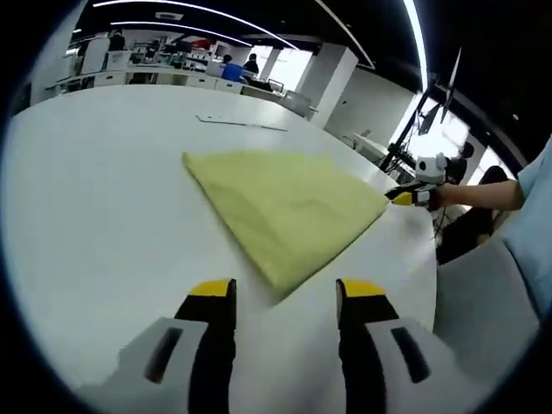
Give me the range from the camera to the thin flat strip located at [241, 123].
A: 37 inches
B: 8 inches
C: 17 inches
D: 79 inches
C
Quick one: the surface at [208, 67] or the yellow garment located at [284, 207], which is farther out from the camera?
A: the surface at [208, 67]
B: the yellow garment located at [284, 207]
A
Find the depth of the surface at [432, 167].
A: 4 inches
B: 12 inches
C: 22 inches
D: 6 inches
B
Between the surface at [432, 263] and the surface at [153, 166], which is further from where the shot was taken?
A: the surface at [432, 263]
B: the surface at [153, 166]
A
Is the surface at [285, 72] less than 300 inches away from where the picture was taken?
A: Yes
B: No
A
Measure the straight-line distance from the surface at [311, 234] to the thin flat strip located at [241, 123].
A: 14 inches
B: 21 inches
A
